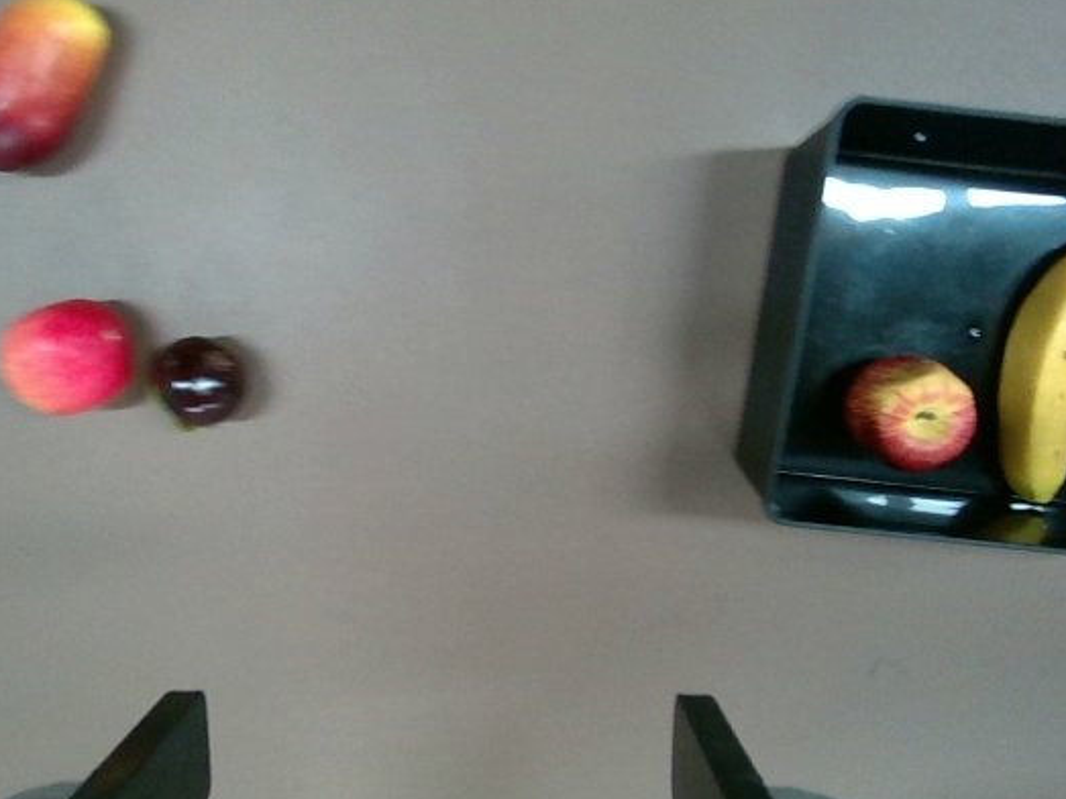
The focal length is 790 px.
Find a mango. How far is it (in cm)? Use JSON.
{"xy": [37, 60], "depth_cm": 47.3}
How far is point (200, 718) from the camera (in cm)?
14.7
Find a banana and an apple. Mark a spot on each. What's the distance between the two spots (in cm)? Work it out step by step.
Banana: pixel (1064, 306), depth ≈ 50.1 cm
Apple: pixel (912, 412), depth ≈ 49.0 cm
Gap across the image ≈ 12.5 cm
Depth gap = 50.1 - 49.0 = 1.1 cm
Total distance = √(gap across the image² + depth gap²) = √(12.5² + 1.1²) = 12.5 cm
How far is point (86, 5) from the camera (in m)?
0.483
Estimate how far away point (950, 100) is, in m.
0.513
